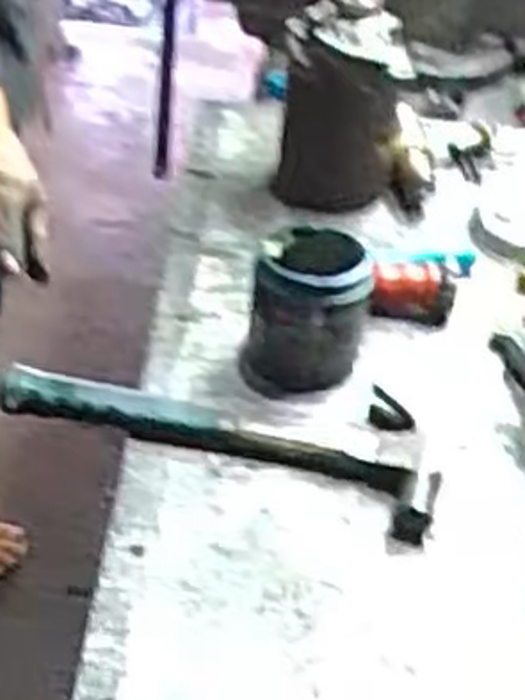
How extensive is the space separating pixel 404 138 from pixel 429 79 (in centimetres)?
30.2

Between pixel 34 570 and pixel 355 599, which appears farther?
pixel 34 570

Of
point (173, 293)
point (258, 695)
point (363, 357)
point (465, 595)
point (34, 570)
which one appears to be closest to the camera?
point (258, 695)

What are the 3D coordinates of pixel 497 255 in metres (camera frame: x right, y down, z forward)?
(0.223, -0.089, 1.142)

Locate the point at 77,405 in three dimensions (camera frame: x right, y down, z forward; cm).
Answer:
(-13.9, 4.2, 89.3)

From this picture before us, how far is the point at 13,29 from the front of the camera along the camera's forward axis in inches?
61.09

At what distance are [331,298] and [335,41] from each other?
0.307m

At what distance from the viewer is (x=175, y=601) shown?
2.522 ft

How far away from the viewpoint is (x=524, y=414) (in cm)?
95.8

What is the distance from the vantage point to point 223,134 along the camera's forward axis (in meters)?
1.336

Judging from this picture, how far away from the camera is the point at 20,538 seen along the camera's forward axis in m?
1.954

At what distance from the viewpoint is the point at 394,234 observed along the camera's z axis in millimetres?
1158

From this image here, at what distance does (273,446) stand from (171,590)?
15.1cm

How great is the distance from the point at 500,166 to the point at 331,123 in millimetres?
193

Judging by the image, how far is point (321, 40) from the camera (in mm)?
1114

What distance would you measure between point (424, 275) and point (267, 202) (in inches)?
11.61

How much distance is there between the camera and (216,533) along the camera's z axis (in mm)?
825

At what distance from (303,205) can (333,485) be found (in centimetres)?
47.1

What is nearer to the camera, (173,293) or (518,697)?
(518,697)

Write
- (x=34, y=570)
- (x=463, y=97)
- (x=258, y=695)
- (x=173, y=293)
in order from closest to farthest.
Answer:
(x=258, y=695), (x=173, y=293), (x=463, y=97), (x=34, y=570)

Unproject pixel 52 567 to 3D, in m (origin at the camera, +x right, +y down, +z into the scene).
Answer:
(-0.348, 0.360, 1.957)

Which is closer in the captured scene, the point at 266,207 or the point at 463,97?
the point at 266,207

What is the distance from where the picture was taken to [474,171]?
49.52 inches
